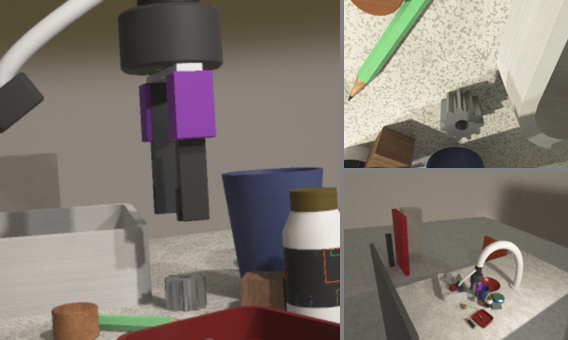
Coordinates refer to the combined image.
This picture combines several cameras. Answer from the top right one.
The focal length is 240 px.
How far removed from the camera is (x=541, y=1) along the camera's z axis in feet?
0.332

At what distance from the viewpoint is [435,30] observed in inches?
5.88

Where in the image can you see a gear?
(461, 111)

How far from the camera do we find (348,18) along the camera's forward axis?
14.4 cm

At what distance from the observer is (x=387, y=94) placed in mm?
174

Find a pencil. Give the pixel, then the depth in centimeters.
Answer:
[401,23], 13.6 centimeters

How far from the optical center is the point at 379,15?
0.406 ft

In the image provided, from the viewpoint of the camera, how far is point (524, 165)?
22.2 cm

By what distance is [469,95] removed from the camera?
0.550ft

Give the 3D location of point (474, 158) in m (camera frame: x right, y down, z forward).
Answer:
(0.017, 0.064, 0.201)

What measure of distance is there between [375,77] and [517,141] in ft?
0.422

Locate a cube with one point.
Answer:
[388,156]

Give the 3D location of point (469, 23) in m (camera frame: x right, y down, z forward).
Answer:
(0.008, -0.037, 0.148)

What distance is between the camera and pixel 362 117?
18.5 cm
